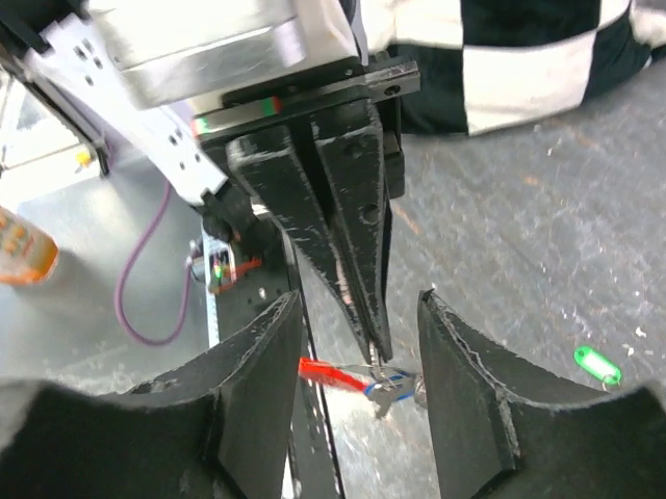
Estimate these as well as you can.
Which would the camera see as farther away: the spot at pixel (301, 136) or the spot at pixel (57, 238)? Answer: the spot at pixel (57, 238)
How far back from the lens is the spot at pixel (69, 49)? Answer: 16.0 inches
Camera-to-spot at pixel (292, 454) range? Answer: 19.3 inches
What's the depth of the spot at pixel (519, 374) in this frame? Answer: 3.1 inches
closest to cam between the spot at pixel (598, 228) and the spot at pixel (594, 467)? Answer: the spot at pixel (594, 467)
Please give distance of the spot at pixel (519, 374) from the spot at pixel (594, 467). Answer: 1.5 inches
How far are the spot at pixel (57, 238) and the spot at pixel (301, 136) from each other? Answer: 28.7 inches
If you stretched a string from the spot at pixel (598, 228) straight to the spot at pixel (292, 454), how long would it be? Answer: 17.6 inches
